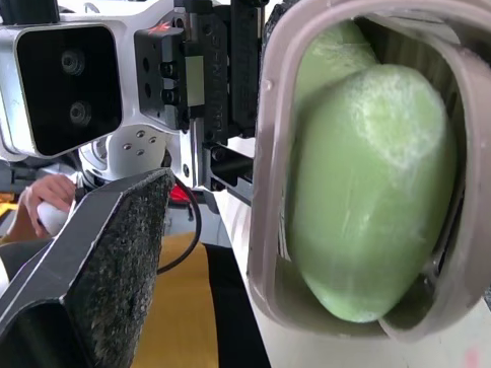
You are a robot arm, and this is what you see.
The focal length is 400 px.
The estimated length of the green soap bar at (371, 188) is 0.04 m.
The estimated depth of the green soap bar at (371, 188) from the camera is 0.06 m.
